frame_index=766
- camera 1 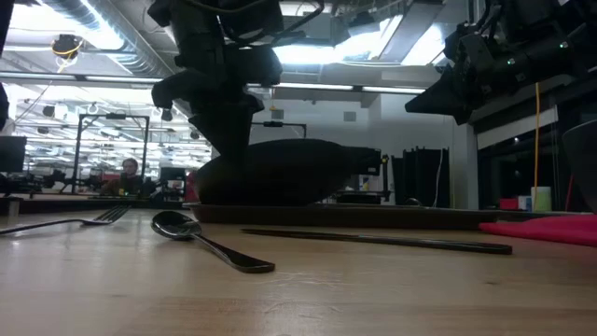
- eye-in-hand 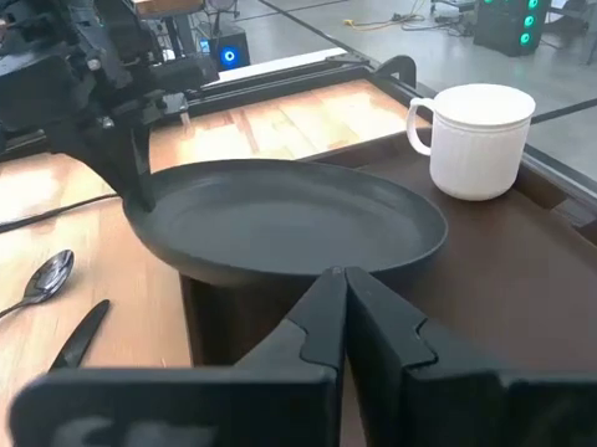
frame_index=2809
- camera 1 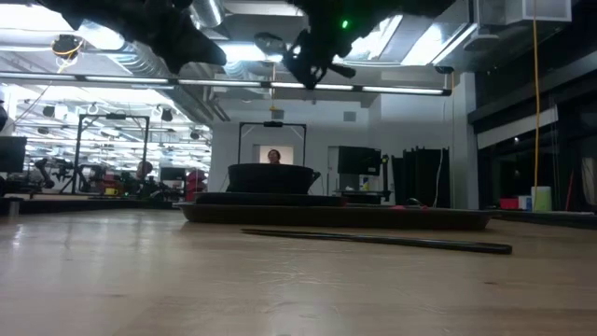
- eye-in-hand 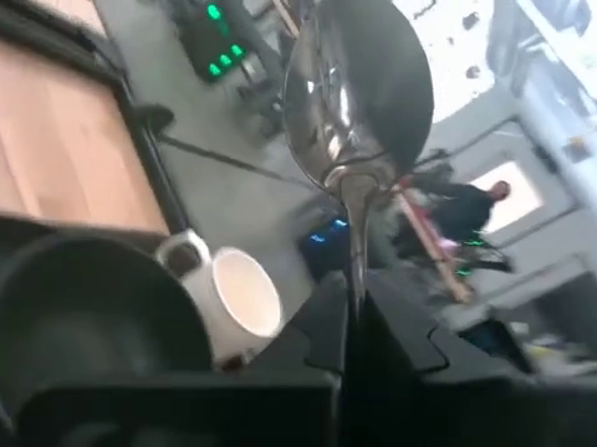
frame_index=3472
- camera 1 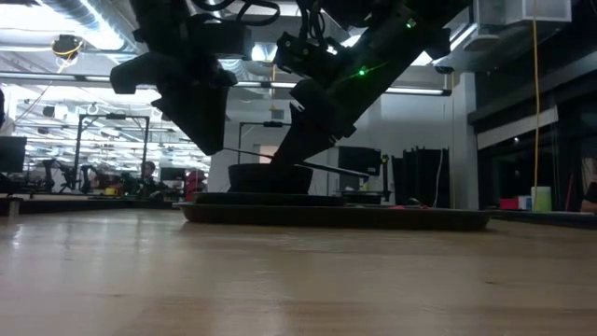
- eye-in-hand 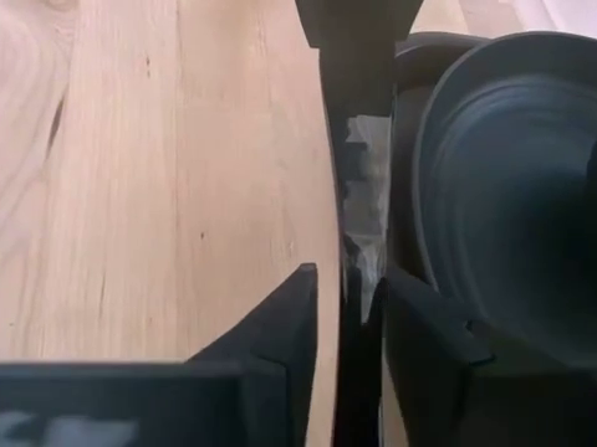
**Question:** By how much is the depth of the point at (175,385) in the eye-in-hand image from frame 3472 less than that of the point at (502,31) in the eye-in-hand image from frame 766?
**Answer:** 3041 millimetres.

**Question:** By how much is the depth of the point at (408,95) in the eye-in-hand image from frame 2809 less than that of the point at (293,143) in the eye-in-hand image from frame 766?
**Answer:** 435 millimetres.

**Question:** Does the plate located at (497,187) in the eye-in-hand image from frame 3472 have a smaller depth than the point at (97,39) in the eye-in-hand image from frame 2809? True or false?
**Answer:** True.

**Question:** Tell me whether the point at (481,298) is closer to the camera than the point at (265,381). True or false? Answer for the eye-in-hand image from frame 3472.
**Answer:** False.

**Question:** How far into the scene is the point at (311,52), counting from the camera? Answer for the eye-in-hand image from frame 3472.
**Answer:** 228 millimetres.

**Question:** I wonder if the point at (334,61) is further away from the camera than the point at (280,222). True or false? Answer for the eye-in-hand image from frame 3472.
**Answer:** False.

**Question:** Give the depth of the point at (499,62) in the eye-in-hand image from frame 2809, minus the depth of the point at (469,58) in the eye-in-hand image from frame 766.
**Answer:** 491 millimetres.

